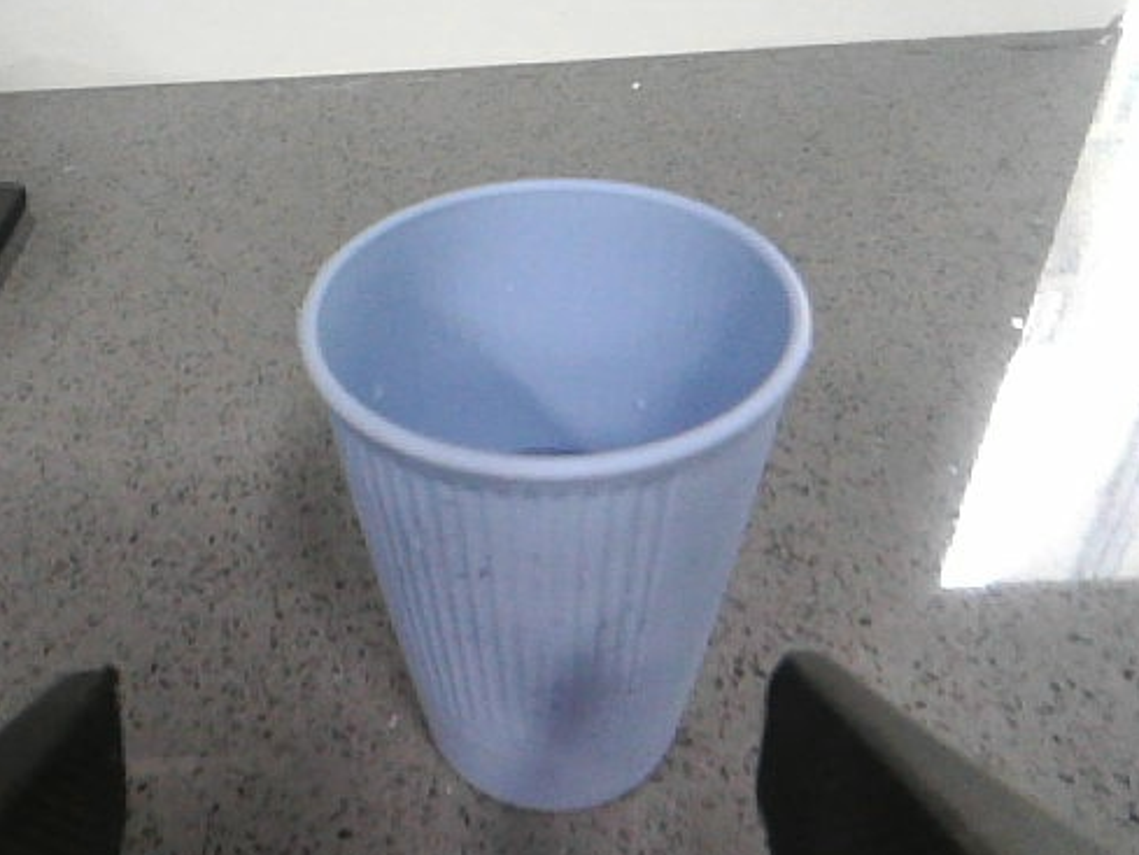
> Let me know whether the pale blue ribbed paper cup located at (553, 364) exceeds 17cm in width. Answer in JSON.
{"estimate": false}
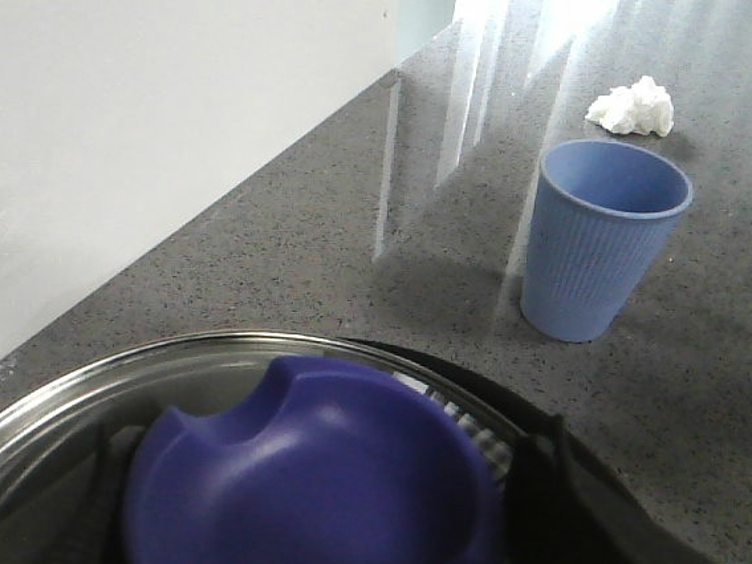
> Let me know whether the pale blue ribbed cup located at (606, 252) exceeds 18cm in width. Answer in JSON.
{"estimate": false}
